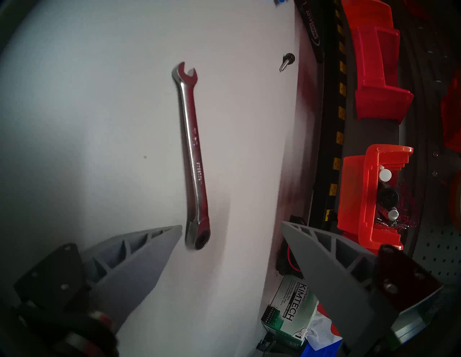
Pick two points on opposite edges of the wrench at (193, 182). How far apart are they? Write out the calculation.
Physical span ≈ 12.8 cm
Edges: (183, 62), (200, 249)
Apparent span = √((200 − 183)² + (249 − 62)²) = 188 px
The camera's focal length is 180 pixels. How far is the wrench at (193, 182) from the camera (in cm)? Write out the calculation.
Depth = focal length × physical span / apparent span = 180 × 12.8 / 188 = 12.3 cm
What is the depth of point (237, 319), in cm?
20.2
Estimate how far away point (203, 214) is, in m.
0.124
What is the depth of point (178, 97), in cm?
10.5
